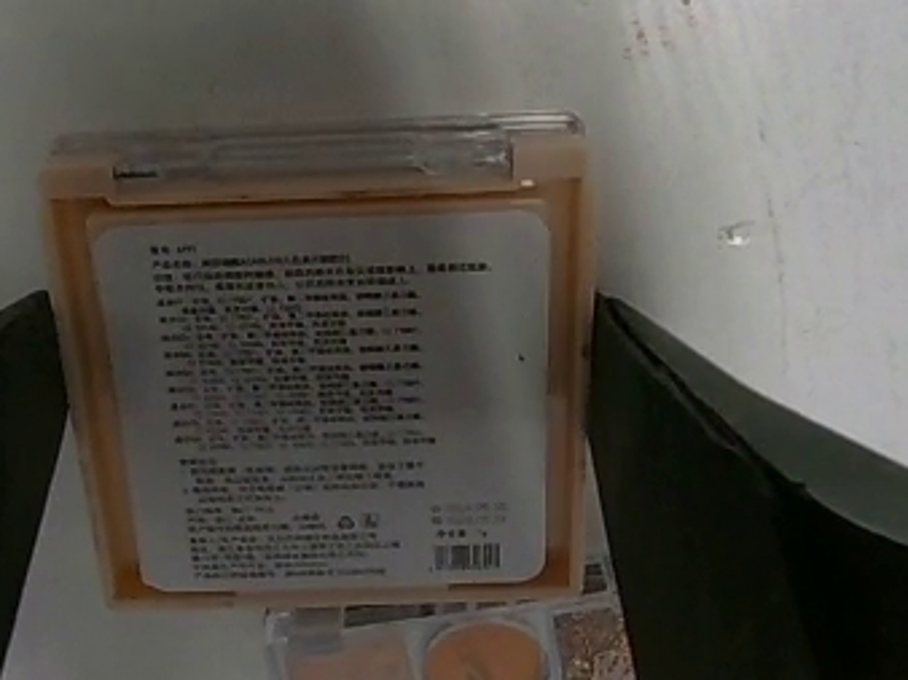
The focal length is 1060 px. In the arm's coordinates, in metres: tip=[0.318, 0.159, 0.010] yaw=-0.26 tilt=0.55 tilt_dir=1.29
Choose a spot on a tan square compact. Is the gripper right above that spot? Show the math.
Tan square compact: pixel (326, 323)
Where the gripper would land: (326, 321)
Gap right in the image: about 0.000 m
Gap up in the image: about 0.005 m
Image right, in the arm's axes = (cos(yaw), sin(yaw)) = (cos(-0.26), sin(-0.26)) = (0.966, -0.257)
Image up, in the arm's axes = (-sin(yaw), cos(yaw)) = (0.257, 0.966)
Move = gap right * image right + gap up * image up = 0.000 * (0.966, -0.257) + 0.005 * (0.257, 0.966) = (0.001, 0.005) m
New position = tip + move = (0.318, 0.159) + (0.001, 0.005) = (0.319, 0.164) m
Distance to move = sqrt(0.001^2 + 0.005^2) = 0.005 m
Lined up (within 0.02 m)? 0.005 < 0.02, so yes
